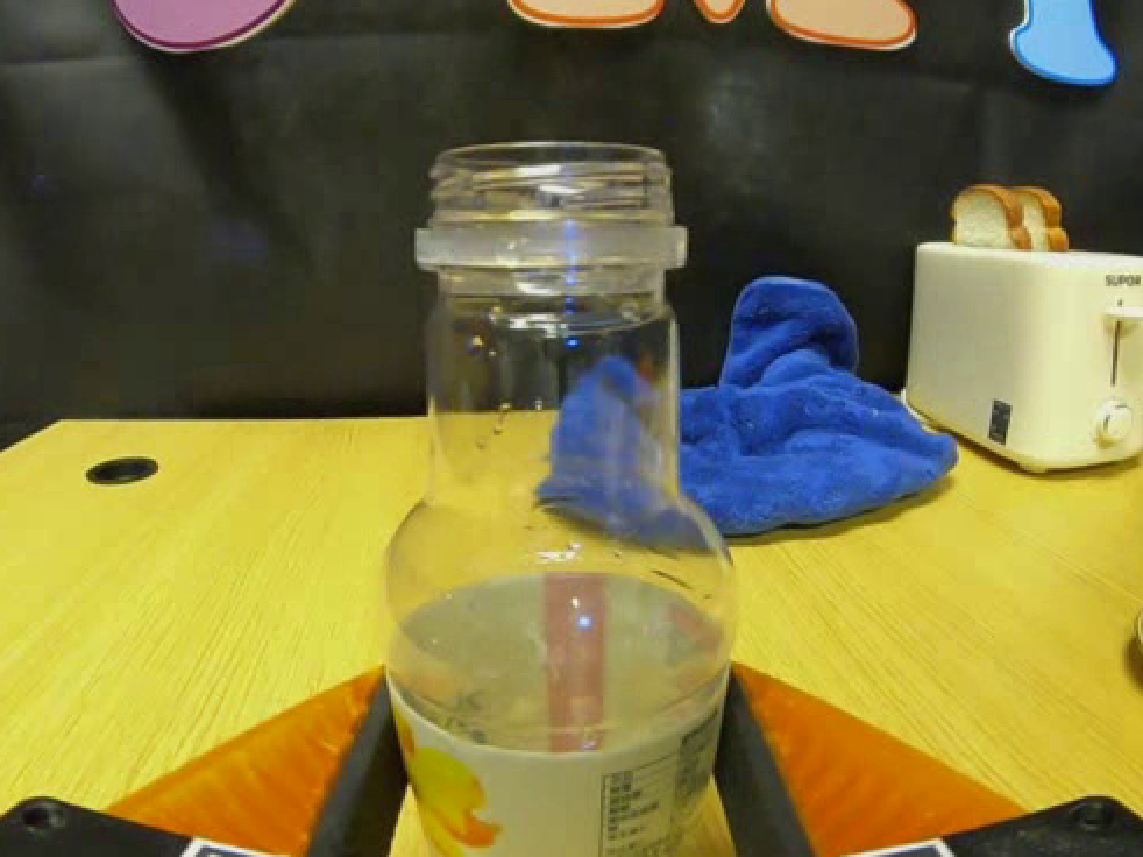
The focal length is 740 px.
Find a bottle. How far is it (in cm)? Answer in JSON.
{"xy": [559, 567], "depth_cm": 9.6}
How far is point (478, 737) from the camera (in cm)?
9.2
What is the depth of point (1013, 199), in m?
0.47
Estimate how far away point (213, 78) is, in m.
0.48
